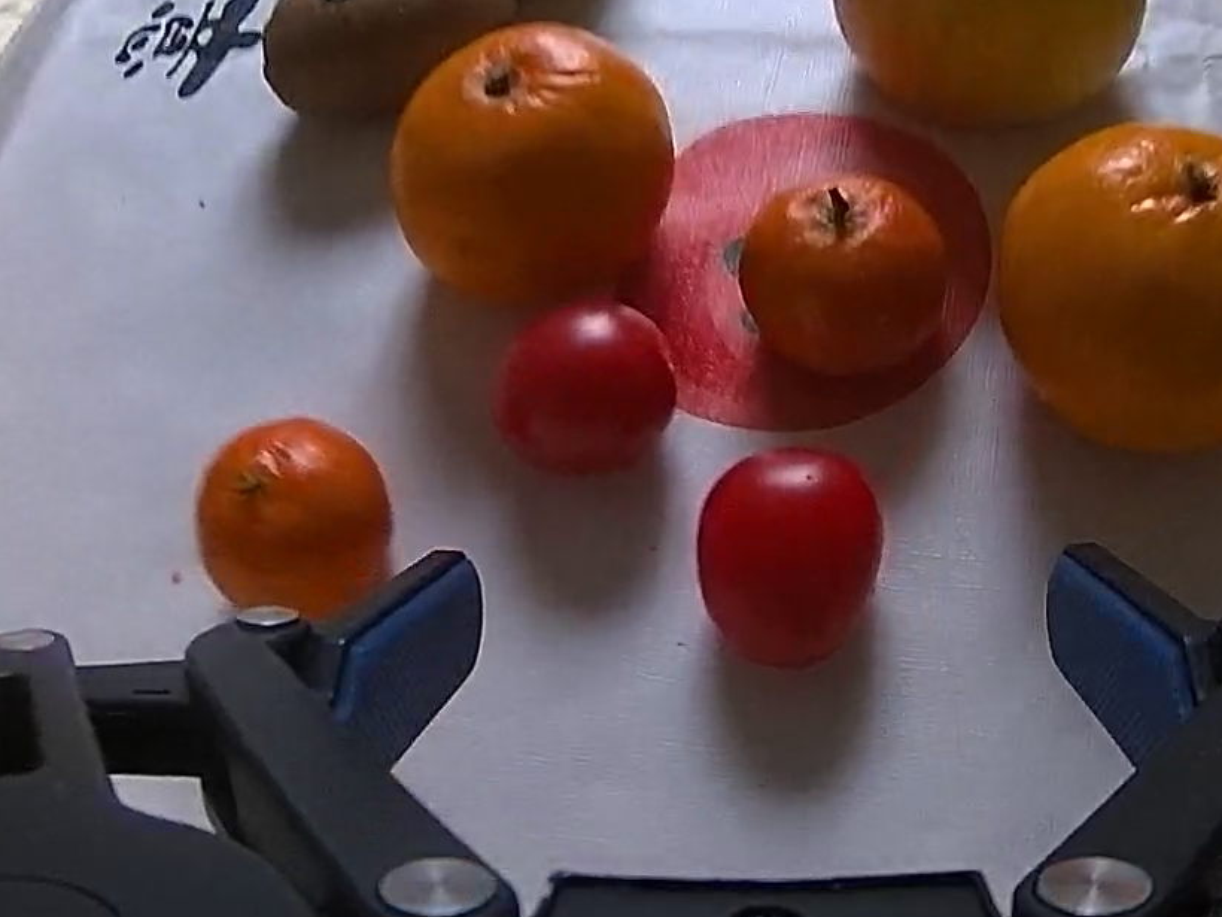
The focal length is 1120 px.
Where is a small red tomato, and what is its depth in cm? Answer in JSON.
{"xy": [789, 536], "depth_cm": 16.6}
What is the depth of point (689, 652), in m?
0.178
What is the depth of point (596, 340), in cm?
18.8
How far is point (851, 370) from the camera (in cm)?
19.9
